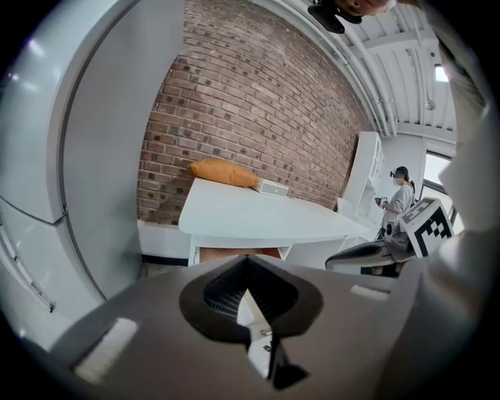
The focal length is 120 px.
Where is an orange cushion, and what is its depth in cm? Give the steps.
Pixel: (216, 169)
Edge pixels: (191, 164), (256, 179)
Size in the image = sqrt((256 - 191)^2 + (179 - 164)^2) = 67 px
Real size: about 35.4 cm
Depth = focal length * real size / size in the image = 120 * 35.4 / 67 = 63.4 cm
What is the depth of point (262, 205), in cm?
45.8
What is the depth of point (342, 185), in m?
1.460
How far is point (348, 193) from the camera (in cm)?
135.6
